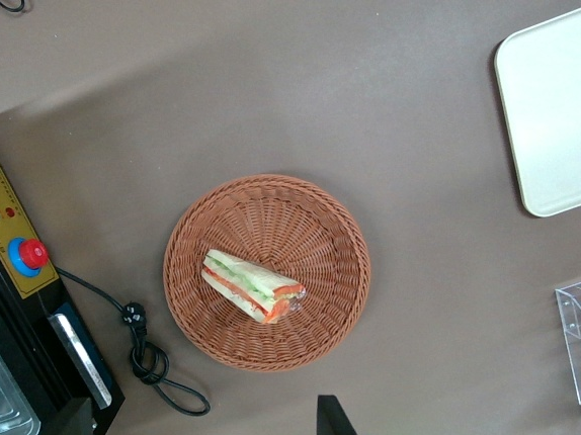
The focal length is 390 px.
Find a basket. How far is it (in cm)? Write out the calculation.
Location: (278, 222)
Edge pixels: (164, 273), (369, 273)
Size in the image = 369 - 164 = 205 px
Real size ≈ 29.5 cm
Distance = focal length × real size / size in the image = 390 × 29.5 / 205 = 56.1 cm
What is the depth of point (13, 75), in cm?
56.2
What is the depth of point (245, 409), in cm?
65.7
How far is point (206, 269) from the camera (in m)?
0.583
